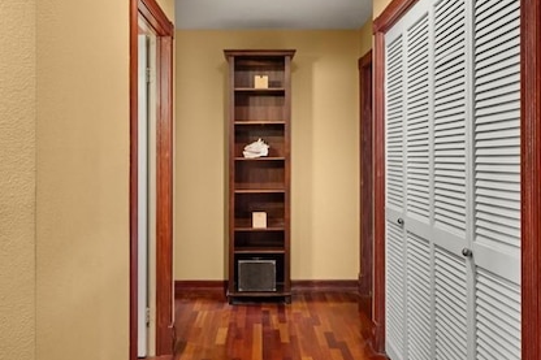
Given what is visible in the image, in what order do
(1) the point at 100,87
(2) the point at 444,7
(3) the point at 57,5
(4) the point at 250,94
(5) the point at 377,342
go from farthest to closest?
(4) the point at 250,94 > (5) the point at 377,342 > (2) the point at 444,7 > (1) the point at 100,87 > (3) the point at 57,5

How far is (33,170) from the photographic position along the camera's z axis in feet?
4.49

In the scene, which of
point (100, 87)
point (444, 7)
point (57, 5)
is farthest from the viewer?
point (444, 7)

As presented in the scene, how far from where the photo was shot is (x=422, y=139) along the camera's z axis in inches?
109

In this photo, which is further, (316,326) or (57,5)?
(316,326)

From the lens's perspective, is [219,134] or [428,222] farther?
[219,134]

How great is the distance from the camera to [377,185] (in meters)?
3.53

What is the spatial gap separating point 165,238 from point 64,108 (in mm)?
2037

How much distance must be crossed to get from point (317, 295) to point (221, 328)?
1386 mm

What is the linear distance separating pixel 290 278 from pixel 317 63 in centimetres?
227

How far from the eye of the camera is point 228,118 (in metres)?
5.09

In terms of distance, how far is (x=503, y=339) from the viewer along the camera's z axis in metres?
1.74

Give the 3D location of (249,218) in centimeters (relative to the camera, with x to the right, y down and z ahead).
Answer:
(-23, 41, 522)

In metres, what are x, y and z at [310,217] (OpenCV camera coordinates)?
(0.42, 0.40, 5.31)

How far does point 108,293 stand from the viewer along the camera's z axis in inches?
83.7

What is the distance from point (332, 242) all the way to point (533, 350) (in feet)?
12.6

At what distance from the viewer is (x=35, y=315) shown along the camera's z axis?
137 centimetres

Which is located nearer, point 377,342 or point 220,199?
point 377,342

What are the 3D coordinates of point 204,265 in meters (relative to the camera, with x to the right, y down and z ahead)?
(-0.69, 0.90, 5.22)

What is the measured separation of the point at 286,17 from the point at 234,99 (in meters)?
0.94

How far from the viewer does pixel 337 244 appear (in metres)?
5.31

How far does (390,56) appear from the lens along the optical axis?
338cm

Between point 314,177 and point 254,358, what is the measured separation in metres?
2.34
